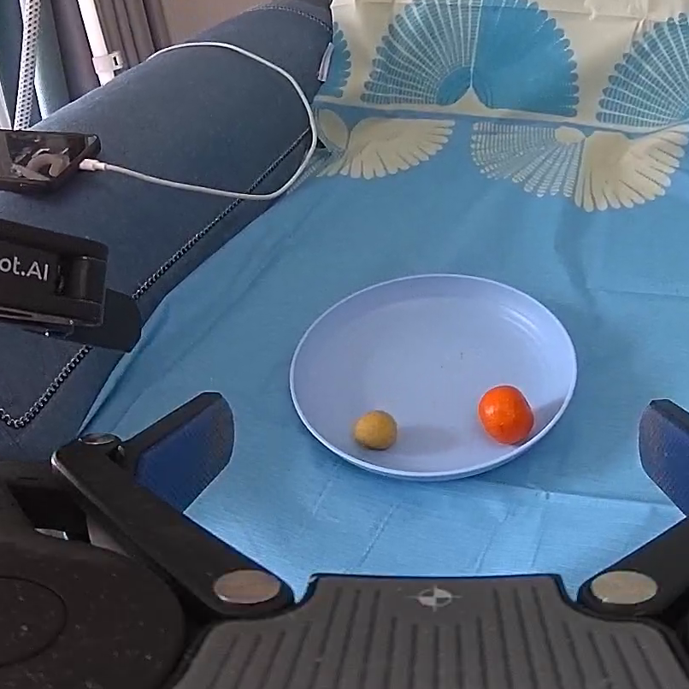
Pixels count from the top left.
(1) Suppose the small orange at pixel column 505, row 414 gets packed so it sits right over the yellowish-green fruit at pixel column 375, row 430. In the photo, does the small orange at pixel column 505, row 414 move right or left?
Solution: left
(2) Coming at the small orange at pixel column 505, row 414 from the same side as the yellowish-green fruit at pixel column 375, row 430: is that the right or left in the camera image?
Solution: left
